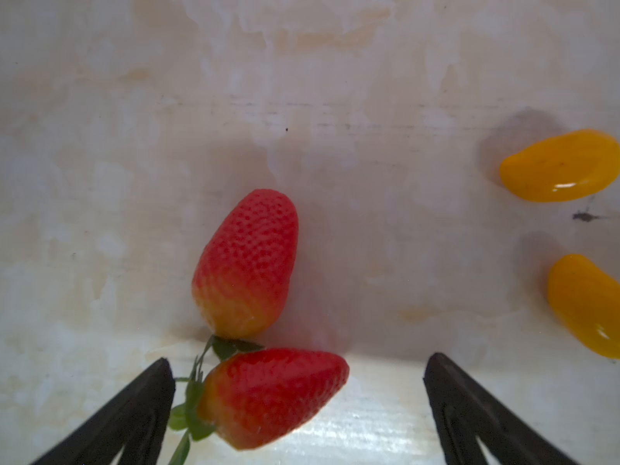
**Would it be wrong to deny that the red strawberry near <246, 262> is to the left of the small yellow-orange oval fruit near <564, 168>, from the camera's perspective?**
Yes

**If a printer prints this photo starting from its bottom edge, which of the red strawberry near <246, 262> or the small yellow-orange oval fruit near <564, 168> gets printed first?**
The red strawberry

**To put the red strawberry near <246, 262> on the opposite side of the small yellow-orange oval fruit near <564, 168> in the camera's view, should it be moved right or left?**
Right

